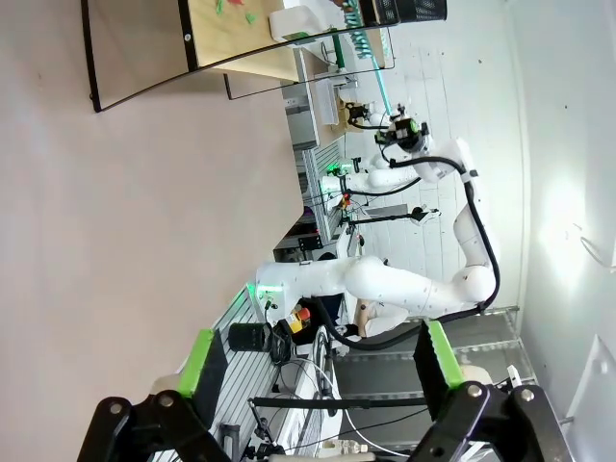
Operator: What's the camera's distance to pixel x=158, y=441?
Robot: 0.09 meters.
Operator: Depth estimate for pixel x=340, y=217, please.
Robot: 2.47 meters.
Operator: If I drew a straight line from pixel x=530, y=226 to pixel x=24, y=201, how long would it be?
Robot: 3.76 meters.
Operator: Can you measure pixel x=399, y=68 to pixel x=242, y=88?
Robot: 2.71 meters.
Operator: Tell me the distance between the camera and pixel x=399, y=68.
Robot: 2.96 meters.
Operator: Is the distance from the camera to pixel x=530, y=226 greater than the distance to pixel x=24, y=201?
Robot: Yep.
Operator: Is pixel x=397, y=355 or pixel x=242, y=88 the nearer one?
Robot: Pixel x=242, y=88.
